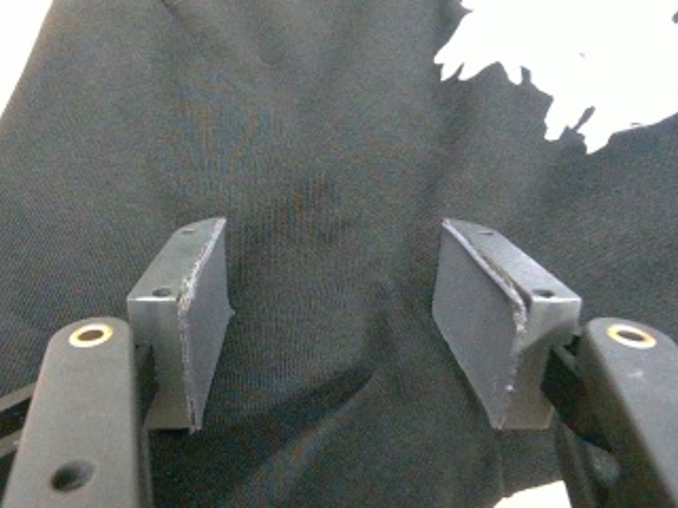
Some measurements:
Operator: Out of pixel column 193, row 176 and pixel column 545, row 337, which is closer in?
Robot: pixel column 545, row 337
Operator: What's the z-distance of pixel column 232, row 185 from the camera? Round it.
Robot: 13 cm
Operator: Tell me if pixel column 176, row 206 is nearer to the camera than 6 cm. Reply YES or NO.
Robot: NO
